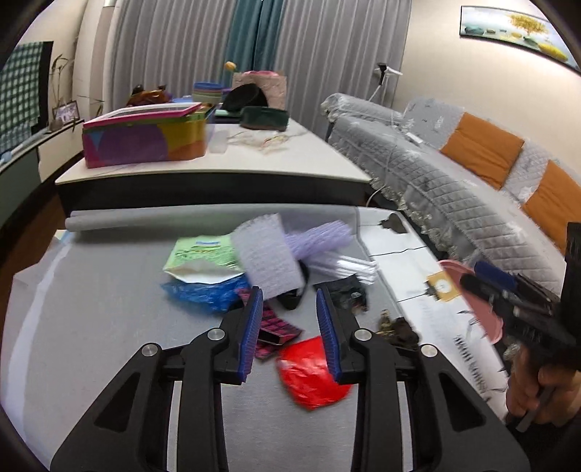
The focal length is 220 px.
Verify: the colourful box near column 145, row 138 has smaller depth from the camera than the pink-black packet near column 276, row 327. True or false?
false

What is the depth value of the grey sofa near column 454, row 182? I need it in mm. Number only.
656

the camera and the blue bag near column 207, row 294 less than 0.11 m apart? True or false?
false

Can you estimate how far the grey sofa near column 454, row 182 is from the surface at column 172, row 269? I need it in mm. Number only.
894

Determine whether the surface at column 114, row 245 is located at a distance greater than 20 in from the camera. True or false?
false

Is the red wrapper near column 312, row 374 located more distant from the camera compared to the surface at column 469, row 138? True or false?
false

